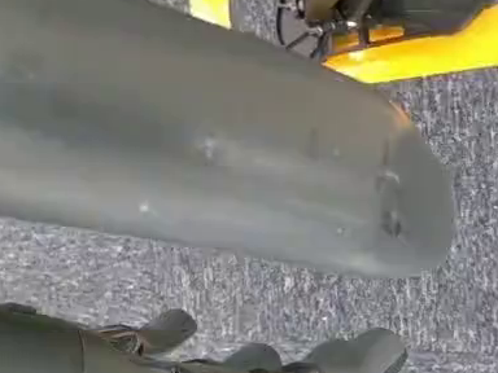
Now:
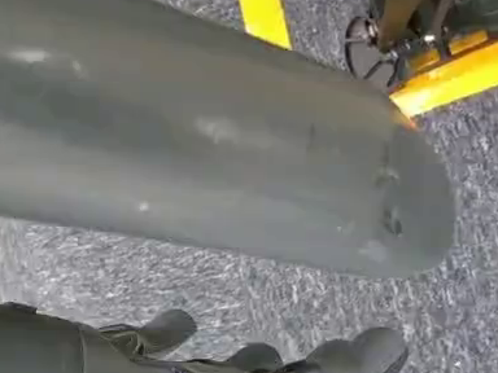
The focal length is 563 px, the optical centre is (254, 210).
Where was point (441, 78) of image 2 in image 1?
[359, 61]
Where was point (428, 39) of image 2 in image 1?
[351, 24]
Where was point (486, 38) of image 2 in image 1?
[403, 33]
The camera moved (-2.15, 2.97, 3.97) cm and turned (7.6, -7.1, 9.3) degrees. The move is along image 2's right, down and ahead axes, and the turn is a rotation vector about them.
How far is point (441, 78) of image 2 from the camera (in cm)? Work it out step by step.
Same point in image 1: (359, 61)
Lens distortion: small
Without the rotation = (359, 61) rotated by (-7.6, 7.1, -9.3) degrees = (409, 115)
Parallax in y = 115 - 78 = 37 px
Pixels from centre = 115 - 210 = -95 px
Depth = (focal length * move down - pixels from centre * move ahead) / parallax = (563 * 2.97 - (-95) * 3.97) / 37 = (1672.11 - (-377.15)) / 37 = 2049.26 / 37 = 55.4 cm
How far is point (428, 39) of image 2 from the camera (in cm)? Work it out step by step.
Same point in image 1: (351, 24)
Lens distortion: small
Without the rotation = (351, 24) rotated by (-7.6, 7.1, -9.3) degrees = (394, 81)
Parallax in y = 81 - 39 = 42 px
Pixels from centre = 81 - 210 = -129 px
Depth = (focal length * move down - pixels from centre * move ahead) / parallax = (563 * 2.97 - (-129) * 3.97) / 42 = (1672.11 - (-512.13)) / 42 = 2184.24 / 42 = 52.0 cm
